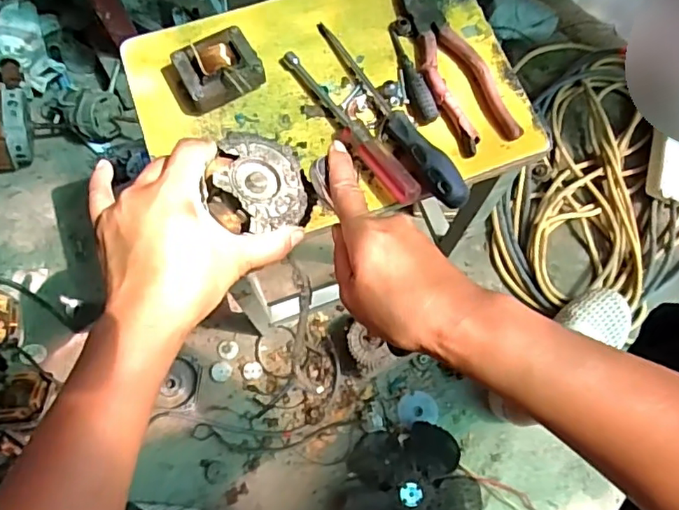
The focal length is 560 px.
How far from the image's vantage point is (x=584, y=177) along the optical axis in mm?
926

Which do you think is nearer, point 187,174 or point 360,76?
point 187,174

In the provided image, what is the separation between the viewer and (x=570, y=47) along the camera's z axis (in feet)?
3.328

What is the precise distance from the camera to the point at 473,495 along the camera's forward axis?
780 mm

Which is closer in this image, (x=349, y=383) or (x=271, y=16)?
(x=271, y=16)

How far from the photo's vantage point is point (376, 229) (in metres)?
0.352

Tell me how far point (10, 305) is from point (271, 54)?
586 mm

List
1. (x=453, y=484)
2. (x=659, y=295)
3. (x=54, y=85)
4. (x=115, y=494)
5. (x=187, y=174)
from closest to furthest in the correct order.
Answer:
1. (x=115, y=494)
2. (x=187, y=174)
3. (x=453, y=484)
4. (x=659, y=295)
5. (x=54, y=85)

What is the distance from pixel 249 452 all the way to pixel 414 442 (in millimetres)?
241

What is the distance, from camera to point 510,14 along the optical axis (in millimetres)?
936

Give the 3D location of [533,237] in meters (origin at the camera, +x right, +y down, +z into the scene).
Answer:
(0.308, -0.028, 0.883)

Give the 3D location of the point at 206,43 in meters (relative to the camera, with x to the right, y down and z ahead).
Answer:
(-0.115, -0.183, 0.484)

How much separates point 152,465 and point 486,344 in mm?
661

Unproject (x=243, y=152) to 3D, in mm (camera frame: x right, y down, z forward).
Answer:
(-69, -74, 403)

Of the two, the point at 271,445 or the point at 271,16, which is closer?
the point at 271,16

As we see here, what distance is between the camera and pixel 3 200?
36.38 inches

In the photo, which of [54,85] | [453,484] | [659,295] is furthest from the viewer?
[54,85]

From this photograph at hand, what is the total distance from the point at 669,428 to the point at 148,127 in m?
0.441

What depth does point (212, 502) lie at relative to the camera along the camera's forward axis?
79.5 centimetres

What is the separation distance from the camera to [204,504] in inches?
31.18

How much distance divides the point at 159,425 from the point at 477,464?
470 millimetres

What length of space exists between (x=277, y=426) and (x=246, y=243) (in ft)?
1.740

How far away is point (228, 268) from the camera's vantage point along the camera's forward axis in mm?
352
